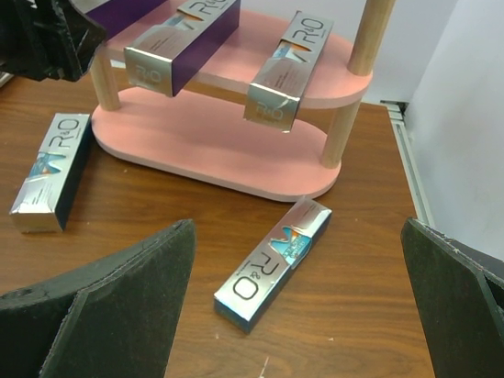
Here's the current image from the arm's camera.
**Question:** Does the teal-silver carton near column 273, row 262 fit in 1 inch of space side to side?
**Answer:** No

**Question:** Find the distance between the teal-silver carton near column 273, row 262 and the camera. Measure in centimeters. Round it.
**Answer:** I'd estimate 42 centimeters.

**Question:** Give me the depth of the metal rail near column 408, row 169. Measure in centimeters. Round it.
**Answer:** Close to 66 centimeters.

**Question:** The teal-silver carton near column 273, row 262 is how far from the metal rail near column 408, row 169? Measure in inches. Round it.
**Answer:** 14 inches

